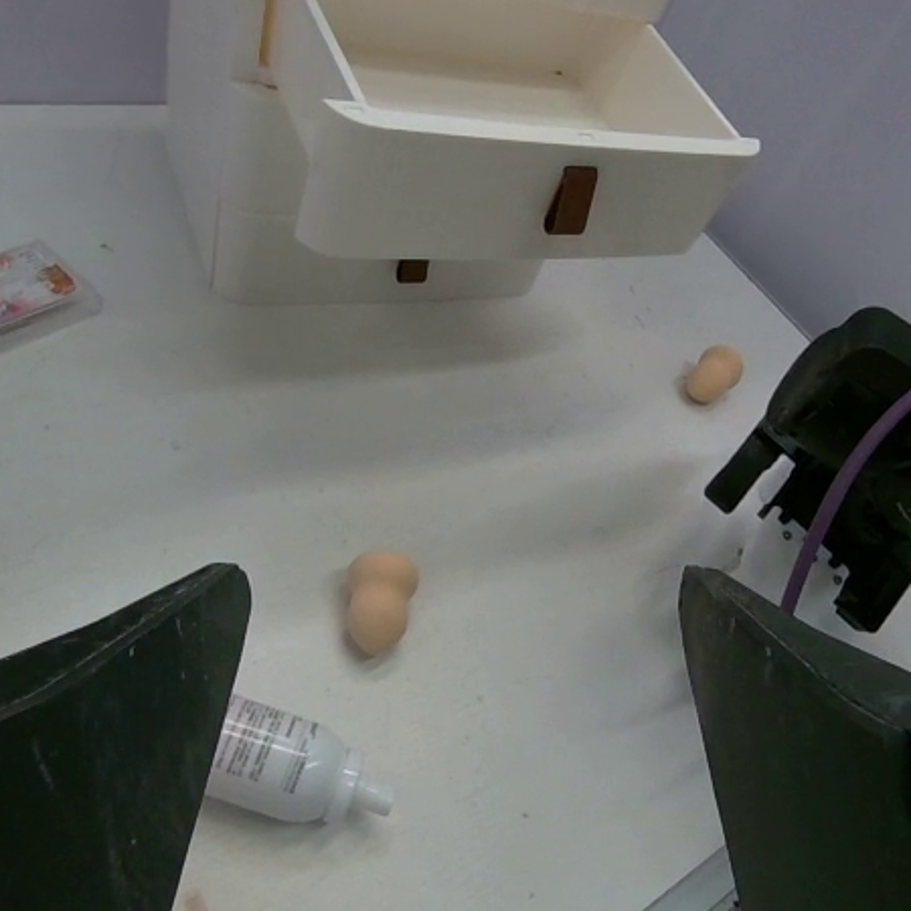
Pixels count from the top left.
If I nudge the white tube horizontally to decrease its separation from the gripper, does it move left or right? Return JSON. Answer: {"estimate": "right"}
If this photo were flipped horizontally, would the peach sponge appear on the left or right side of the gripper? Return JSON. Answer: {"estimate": "right"}
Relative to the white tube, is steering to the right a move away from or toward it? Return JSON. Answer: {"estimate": "away from"}
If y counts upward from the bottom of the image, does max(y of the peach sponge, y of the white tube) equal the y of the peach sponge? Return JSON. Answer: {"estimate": "yes"}
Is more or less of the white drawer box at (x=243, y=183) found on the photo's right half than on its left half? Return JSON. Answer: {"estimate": "less"}
